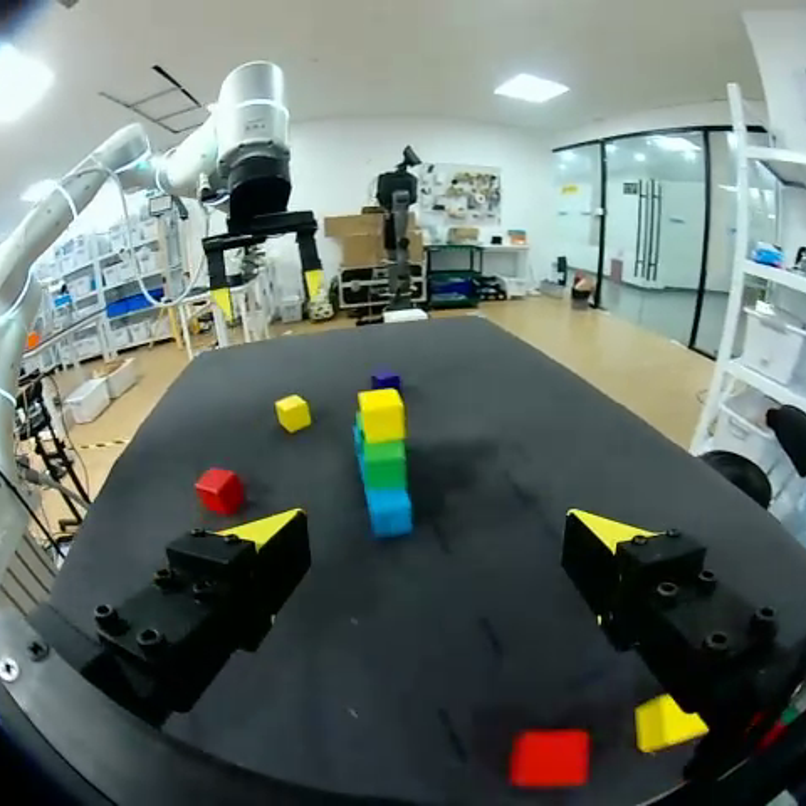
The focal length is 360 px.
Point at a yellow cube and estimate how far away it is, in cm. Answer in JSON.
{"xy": [380, 407], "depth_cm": 26.3}
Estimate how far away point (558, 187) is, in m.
4.481
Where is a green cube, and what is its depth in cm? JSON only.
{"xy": [383, 457], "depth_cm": 25.5}
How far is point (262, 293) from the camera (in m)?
3.013
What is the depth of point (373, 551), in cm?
24.2
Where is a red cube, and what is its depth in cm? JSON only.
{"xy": [220, 491], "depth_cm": 25.3}
